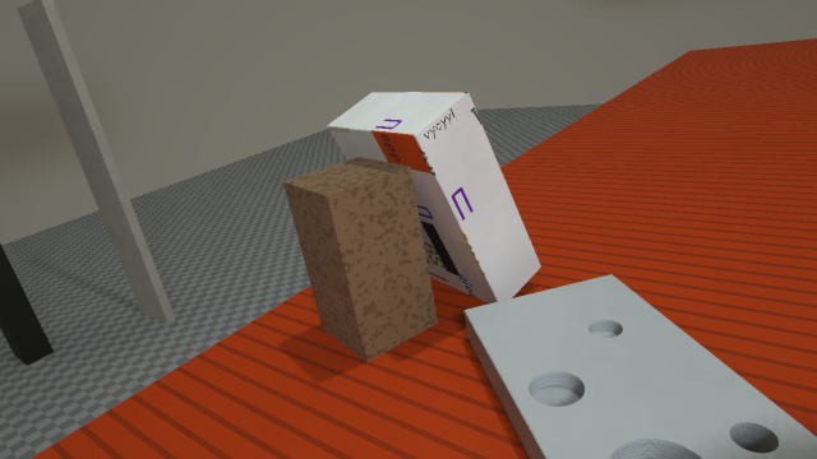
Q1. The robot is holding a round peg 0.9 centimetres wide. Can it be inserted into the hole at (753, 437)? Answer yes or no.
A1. yes

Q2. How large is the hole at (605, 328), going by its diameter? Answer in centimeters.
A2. roughly 1.5 centimetres

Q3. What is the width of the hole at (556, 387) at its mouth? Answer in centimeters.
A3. roughly 2.2 centimetres

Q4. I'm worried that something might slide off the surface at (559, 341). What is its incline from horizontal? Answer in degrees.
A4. roughly 0°

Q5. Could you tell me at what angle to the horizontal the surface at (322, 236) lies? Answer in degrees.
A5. roughly 90°

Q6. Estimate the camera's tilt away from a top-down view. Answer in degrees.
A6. roughly 69°

